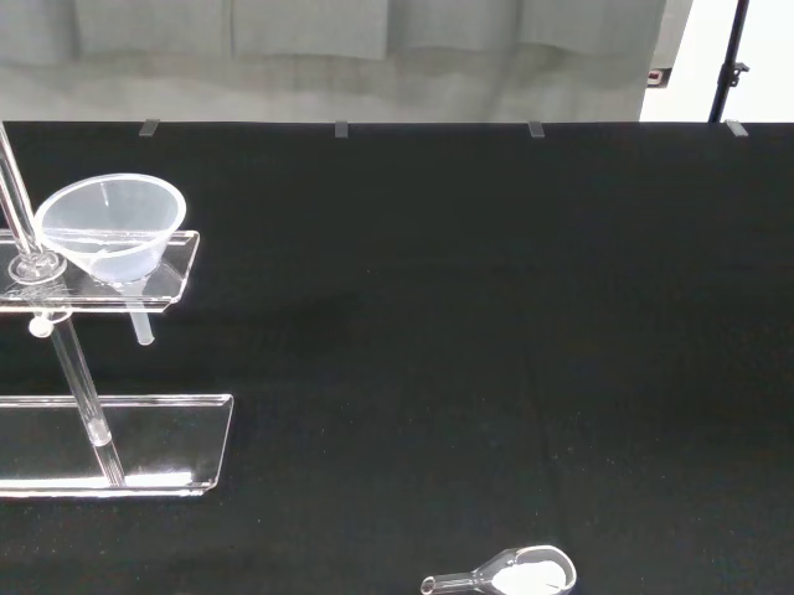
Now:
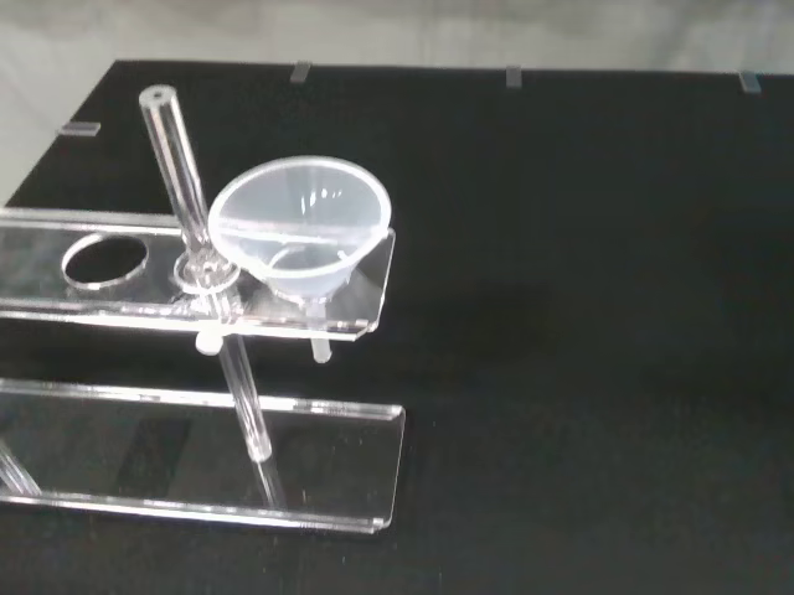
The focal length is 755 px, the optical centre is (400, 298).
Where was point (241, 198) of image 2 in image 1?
[62, 207]
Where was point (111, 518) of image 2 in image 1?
out of view
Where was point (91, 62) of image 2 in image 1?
out of view
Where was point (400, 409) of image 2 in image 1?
[229, 396]
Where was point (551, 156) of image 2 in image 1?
[369, 192]
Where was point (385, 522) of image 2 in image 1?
[212, 484]
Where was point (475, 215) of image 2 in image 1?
[302, 240]
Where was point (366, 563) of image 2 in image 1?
[194, 518]
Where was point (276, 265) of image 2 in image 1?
[96, 260]
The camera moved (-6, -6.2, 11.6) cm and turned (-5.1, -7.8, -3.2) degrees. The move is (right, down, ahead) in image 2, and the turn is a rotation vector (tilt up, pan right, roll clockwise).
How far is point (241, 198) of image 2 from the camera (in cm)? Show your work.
Match in image 1: (62, 207)
Lens distortion: small
Corrected for the turn = (62, 207) rotated by (5.1, 7.8, 3.2) degrees = (182, 129)
Shift in y = 129 - 198 = -69 px
Pixels from centre = 129 - 298 = -169 px
Depth = (focal length · move down - pixels from centre · move ahead) / shift = (755 · (-6.2) - (-169) · 11.6) / (-69) = (-4681 - (-1960.4)) / (-69) = -2720.6 / (-69) = 39.4 cm
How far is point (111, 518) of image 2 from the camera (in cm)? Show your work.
Match in image 1: out of view, so can't triangulate
Depth by eye ≈ 51.1 cm
